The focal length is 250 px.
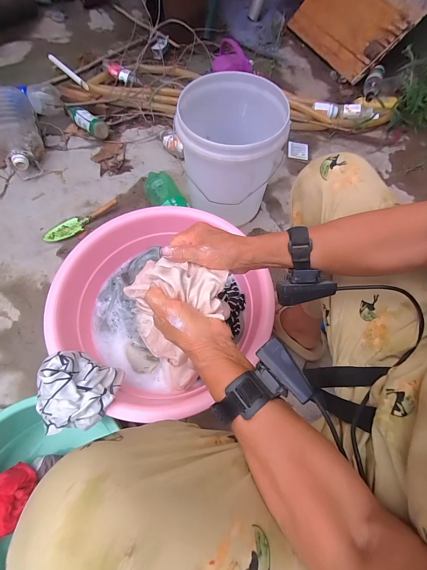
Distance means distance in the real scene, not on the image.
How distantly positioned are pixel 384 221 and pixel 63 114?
122.5 cm

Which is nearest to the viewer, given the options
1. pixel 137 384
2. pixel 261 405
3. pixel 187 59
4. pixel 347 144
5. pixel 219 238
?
pixel 261 405

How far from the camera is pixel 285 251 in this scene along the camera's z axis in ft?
1.034

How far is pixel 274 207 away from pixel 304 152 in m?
0.321

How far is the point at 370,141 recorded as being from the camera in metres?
1.052

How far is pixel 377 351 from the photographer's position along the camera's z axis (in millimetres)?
352

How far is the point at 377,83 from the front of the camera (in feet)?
3.641

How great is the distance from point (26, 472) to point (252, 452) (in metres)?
0.576

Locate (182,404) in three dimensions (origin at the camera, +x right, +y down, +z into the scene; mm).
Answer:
(-59, 226, 472)

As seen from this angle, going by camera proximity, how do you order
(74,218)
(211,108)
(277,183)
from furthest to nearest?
(277,183) > (74,218) > (211,108)

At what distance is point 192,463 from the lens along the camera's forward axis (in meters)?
0.208

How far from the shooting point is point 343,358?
37.9 cm

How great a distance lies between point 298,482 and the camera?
0.206 m

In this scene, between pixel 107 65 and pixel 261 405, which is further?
pixel 107 65

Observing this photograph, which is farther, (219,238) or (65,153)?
(65,153)

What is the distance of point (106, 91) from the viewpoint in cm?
103.9

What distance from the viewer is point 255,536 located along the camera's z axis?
190 millimetres

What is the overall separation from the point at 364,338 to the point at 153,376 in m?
0.446

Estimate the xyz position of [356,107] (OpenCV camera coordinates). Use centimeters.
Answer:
(60.2, -74.5, 105.0)

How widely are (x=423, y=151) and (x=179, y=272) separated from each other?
1274mm

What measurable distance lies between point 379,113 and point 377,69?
0.237 m

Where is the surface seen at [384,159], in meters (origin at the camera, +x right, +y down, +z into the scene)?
(0.697, -0.511, 1.016)

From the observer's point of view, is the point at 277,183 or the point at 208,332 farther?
the point at 277,183
